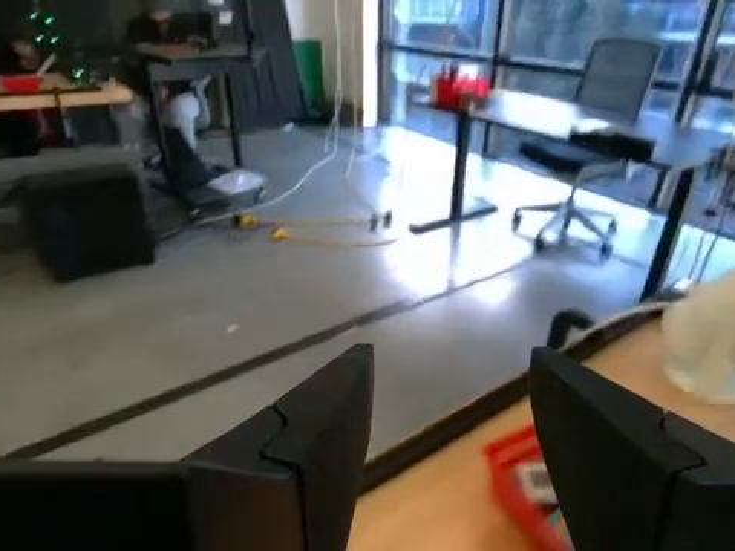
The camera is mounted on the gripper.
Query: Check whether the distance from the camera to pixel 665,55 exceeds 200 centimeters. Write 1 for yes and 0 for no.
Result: 1
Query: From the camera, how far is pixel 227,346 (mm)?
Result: around 2074 millimeters
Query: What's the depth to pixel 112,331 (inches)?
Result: around 85.7 inches
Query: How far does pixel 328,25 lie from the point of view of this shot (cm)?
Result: around 506.8 centimeters
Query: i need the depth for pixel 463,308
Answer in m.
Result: around 2.337 meters
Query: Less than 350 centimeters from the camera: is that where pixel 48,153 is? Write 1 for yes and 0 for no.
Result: 1
